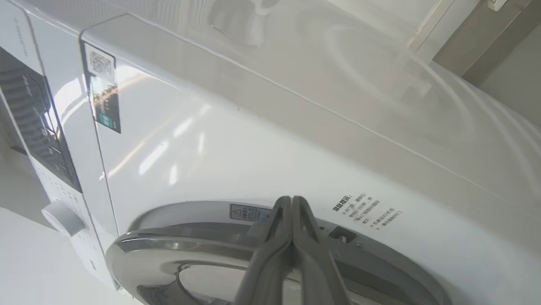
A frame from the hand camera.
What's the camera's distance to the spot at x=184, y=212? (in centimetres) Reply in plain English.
21.0 centimeters.
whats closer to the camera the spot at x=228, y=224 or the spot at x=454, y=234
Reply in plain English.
Looks like the spot at x=454, y=234.
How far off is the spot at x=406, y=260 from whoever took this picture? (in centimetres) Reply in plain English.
The depth is 17.1 centimeters.
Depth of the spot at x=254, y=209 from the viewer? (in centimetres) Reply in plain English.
19.0 centimeters.
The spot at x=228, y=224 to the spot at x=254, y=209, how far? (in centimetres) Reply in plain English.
About 2.4 centimeters.
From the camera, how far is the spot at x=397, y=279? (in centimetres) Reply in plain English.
Close to 16.1 centimeters.
